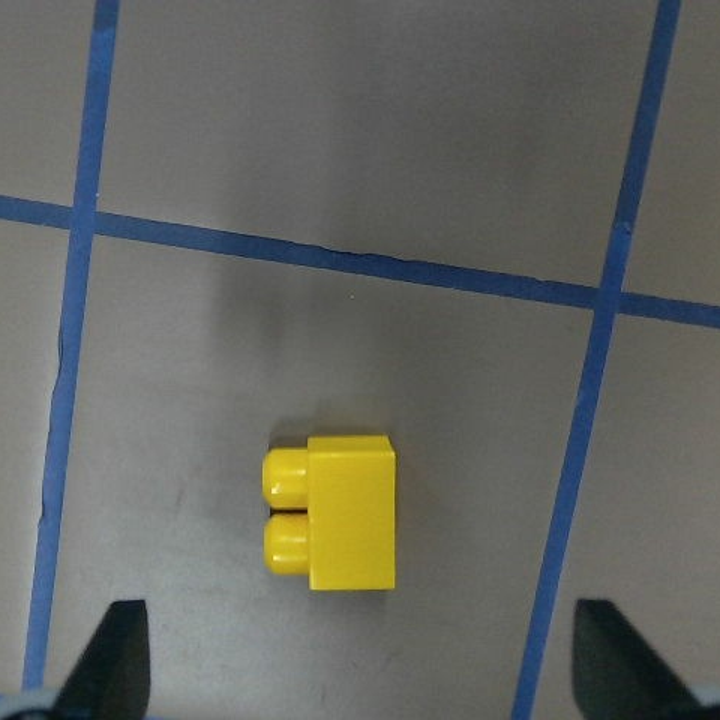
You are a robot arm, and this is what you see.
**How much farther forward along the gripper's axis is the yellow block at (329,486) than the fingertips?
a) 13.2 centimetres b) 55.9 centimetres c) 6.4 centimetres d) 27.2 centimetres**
a

